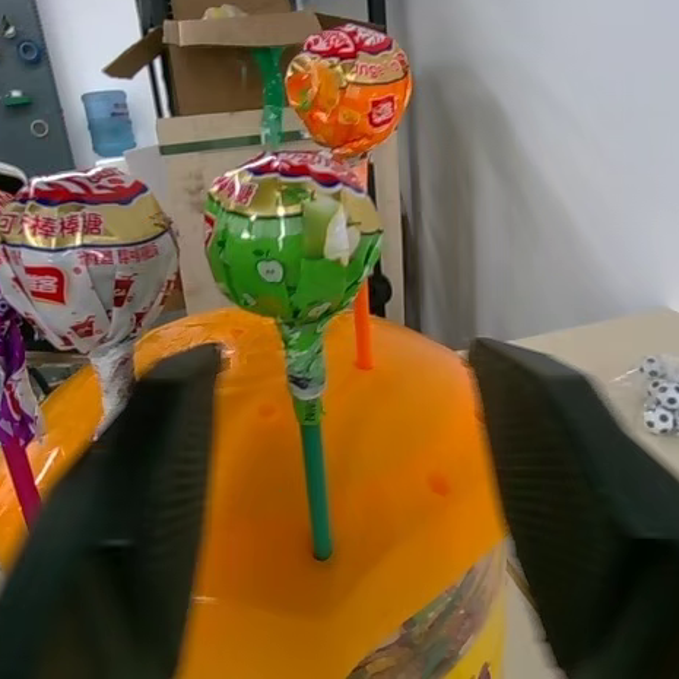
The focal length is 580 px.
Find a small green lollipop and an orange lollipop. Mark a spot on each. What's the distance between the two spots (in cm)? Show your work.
Small green lollipop: at (291, 218), depth ≈ 10.1 cm
Orange lollipop: at (349, 81), depth ≈ 14.6 cm
Offset across the image ≈ 4.6 cm
Depth offset = 14.6 − 10.1 = 4.5 cm
Distance = √(offset across the image² + depth offset²) = √(4.6² + 4.5²) = 6.4 cm
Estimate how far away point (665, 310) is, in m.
0.74
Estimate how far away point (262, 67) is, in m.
0.88
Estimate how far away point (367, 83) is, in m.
0.15
